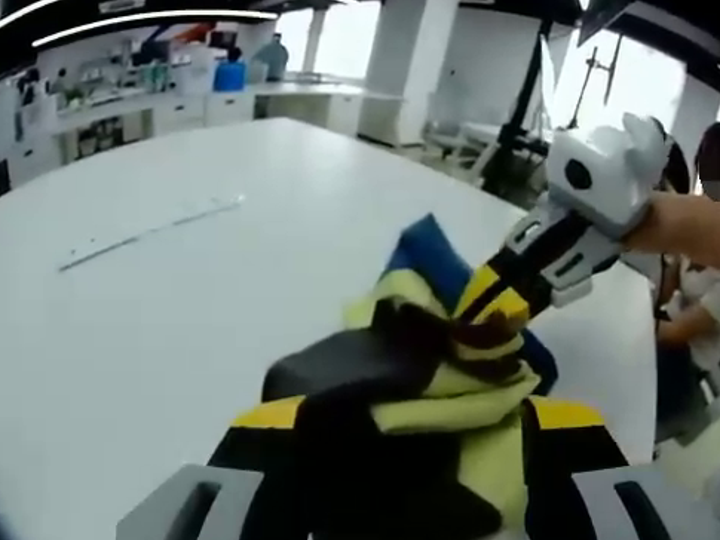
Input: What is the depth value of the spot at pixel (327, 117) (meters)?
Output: Somewhere near 2.677 meters.
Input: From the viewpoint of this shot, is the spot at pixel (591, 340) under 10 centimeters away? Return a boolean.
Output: False
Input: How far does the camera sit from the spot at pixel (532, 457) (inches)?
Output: 2.9 inches or so.
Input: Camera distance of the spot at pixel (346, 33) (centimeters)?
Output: 427.0 centimeters or so.
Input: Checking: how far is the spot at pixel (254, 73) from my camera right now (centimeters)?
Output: 272.4 centimeters or so.
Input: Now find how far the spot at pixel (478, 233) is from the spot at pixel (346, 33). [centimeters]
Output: Roughly 555.8 centimeters in a straight line.
